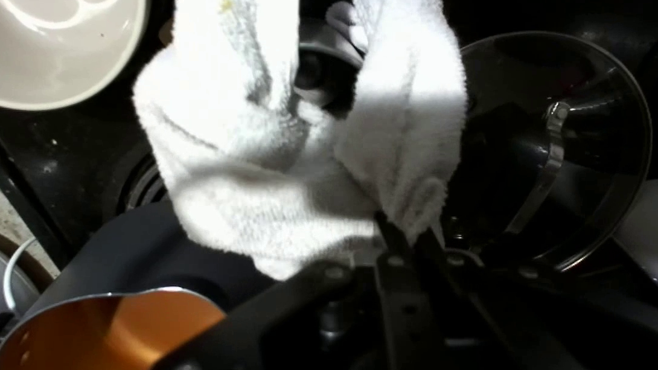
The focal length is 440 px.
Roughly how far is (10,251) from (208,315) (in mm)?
219

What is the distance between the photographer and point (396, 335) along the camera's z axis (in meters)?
0.088

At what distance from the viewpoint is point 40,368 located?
341mm

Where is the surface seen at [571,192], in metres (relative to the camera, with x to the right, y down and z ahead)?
(0.217, 0.007, 0.401)

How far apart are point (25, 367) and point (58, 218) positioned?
12.8cm

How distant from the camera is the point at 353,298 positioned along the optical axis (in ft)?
0.394

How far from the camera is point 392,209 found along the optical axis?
15.5 cm

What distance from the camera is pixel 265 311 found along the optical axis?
102mm

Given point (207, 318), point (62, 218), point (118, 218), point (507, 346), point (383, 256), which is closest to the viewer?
point (507, 346)

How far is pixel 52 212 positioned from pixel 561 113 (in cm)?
42.5

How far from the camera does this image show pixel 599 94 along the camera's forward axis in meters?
0.367

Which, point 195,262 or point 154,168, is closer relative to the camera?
point 195,262

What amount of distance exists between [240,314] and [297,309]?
0.52 inches

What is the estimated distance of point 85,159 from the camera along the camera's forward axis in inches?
14.61

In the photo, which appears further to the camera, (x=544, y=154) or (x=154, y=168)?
(x=154, y=168)

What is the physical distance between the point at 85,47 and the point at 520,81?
340 millimetres

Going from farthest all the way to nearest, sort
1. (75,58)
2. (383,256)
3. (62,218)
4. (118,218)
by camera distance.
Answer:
(62,218)
(118,218)
(75,58)
(383,256)

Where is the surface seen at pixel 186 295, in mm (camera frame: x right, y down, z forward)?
(-139, 108, 426)

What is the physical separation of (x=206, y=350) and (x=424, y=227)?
0.088 m

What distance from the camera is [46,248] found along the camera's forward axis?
395mm

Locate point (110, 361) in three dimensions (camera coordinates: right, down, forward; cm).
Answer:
(-21.2, 17.2, 42.2)

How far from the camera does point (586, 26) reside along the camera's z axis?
0.344 meters

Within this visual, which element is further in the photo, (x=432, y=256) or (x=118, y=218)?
(x=118, y=218)
